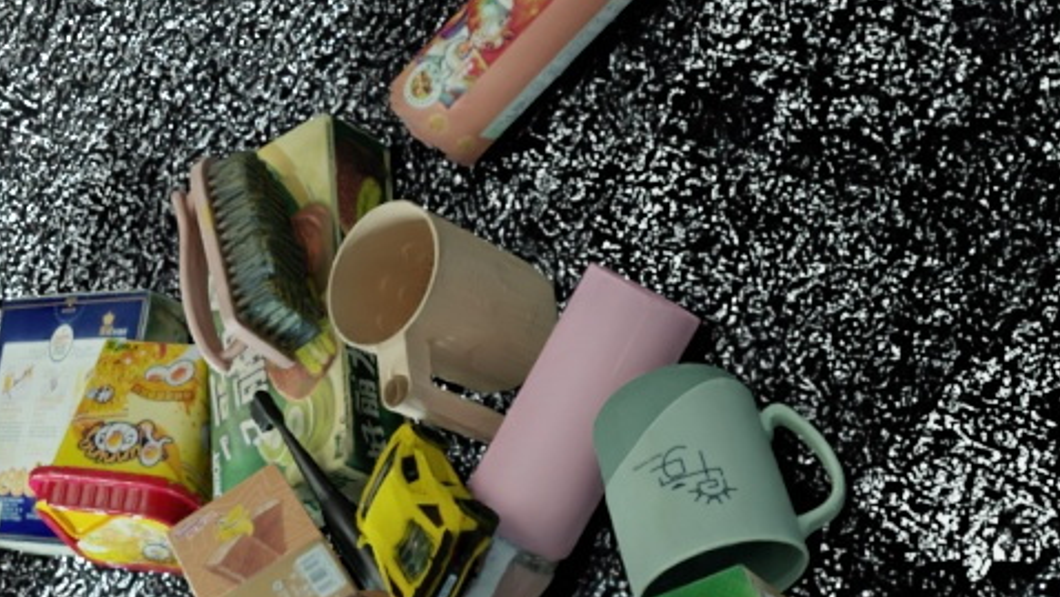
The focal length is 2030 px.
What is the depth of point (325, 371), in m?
1.214
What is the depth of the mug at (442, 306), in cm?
112.4
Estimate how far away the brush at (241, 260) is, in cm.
120.8
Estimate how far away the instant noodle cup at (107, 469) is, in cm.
128.5
